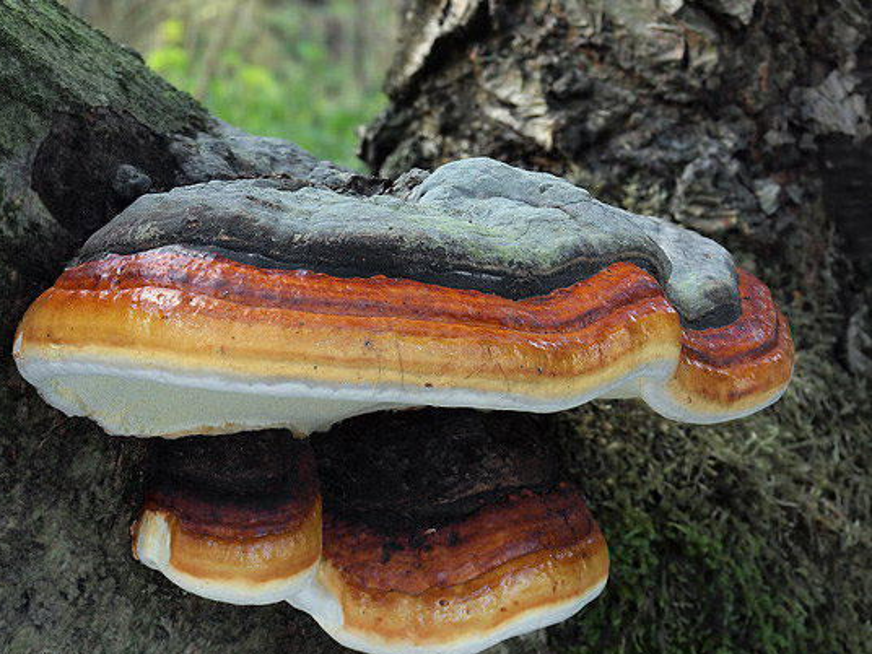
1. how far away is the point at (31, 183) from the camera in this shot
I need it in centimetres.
38.0 centimetres
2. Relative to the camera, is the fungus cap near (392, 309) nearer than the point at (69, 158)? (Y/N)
Y
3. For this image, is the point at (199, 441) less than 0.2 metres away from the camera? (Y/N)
N
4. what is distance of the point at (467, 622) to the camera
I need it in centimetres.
38.0 centimetres
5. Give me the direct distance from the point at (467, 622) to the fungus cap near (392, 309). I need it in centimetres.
10.9 centimetres
